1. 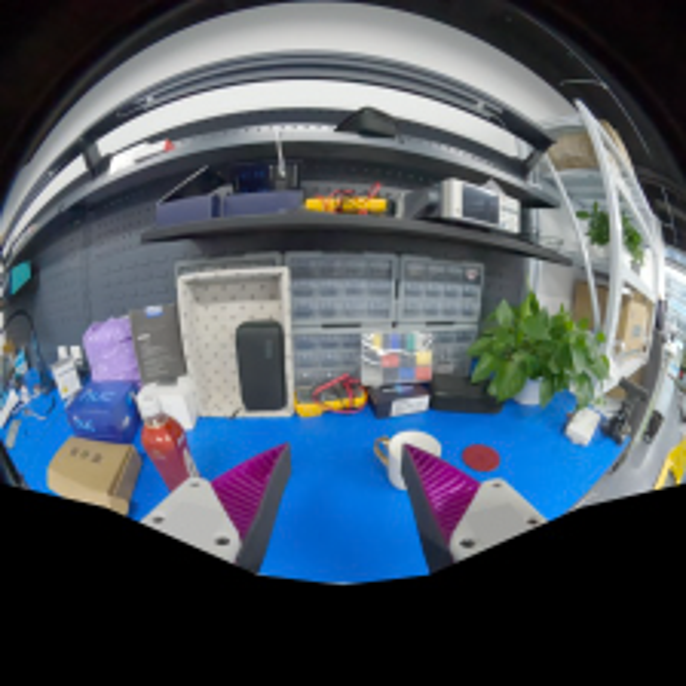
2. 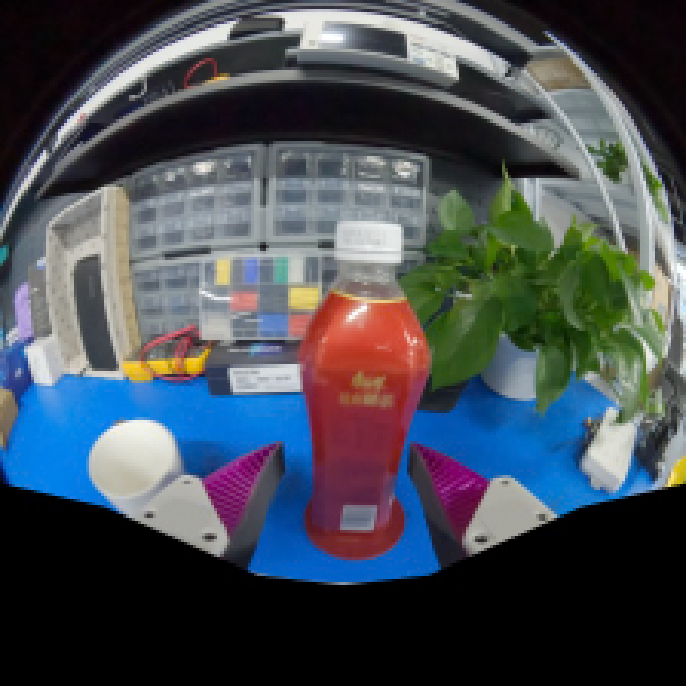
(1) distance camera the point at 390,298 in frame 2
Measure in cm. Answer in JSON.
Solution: {"answer_cm": 11.3}
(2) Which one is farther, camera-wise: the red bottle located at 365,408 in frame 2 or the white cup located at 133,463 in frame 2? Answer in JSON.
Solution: {"answer": "white cup"}
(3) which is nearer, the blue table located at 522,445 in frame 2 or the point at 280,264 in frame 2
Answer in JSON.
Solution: {"answer": "blue table located at 522,445 in frame 2"}
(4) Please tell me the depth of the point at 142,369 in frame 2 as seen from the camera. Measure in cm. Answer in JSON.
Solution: {"answer_cm": 35.2}
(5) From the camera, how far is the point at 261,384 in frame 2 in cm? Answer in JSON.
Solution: {"answer_cm": 36.0}
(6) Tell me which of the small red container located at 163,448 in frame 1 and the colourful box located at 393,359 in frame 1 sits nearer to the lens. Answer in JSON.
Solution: {"answer": "small red container"}
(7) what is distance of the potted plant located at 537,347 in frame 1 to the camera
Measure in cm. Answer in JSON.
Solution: {"answer_cm": 56.9}
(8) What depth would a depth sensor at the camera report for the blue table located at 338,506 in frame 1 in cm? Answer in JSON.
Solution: {"answer_cm": 38.0}
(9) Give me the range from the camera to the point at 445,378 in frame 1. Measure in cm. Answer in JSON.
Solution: {"answer_cm": 68.4}
